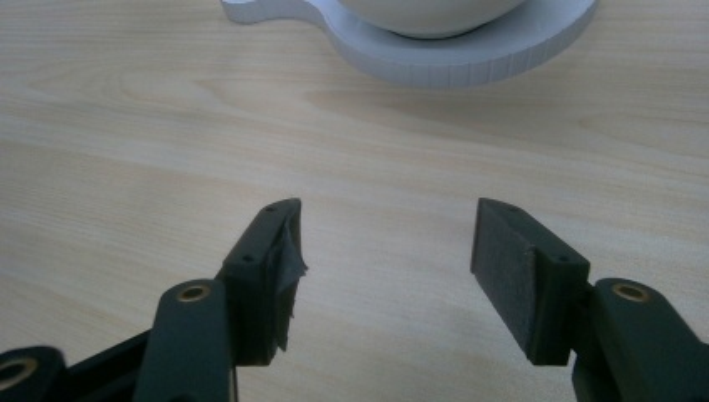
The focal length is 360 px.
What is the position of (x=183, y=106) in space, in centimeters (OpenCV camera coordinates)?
(-11.1, -6.1, 23.6)

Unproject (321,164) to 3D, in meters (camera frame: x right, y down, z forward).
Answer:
(-0.017, -0.019, 0.190)

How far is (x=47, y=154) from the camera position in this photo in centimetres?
24.1

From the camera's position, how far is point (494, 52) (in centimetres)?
18.5

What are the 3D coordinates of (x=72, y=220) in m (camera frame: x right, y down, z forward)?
(-0.162, 0.011, 0.207)

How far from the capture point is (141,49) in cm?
27.9

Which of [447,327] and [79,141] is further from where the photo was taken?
[79,141]

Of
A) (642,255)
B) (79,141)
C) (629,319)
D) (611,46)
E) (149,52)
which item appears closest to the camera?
(629,319)

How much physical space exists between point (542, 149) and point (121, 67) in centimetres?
29.4

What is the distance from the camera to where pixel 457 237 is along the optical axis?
157 mm

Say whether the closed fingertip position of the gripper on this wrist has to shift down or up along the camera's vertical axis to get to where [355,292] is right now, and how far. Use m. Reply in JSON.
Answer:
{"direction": "down", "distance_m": 0.032}

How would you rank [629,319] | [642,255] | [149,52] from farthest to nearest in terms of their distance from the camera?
[149,52] > [642,255] > [629,319]

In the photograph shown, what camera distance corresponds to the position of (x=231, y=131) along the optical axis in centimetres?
21.6

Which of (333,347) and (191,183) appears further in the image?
(191,183)

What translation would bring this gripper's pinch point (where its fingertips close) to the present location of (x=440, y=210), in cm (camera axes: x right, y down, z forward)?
(3.0, -0.2, 5.2)

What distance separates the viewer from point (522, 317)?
0.080 meters

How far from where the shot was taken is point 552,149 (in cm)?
16.7

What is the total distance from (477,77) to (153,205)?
0.189 metres

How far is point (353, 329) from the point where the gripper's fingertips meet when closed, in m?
0.058

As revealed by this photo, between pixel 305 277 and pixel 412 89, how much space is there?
11.7cm

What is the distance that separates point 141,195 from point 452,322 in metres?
0.180

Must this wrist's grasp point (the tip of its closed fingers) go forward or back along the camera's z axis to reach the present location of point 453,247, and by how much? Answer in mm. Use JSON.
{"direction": "forward", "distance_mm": 42}

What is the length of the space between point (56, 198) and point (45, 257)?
0.131 ft

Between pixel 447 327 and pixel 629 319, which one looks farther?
pixel 447 327

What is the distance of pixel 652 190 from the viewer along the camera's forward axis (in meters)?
0.149

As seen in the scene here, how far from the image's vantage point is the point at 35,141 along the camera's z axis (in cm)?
25.0

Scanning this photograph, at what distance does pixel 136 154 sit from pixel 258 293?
0.651 ft
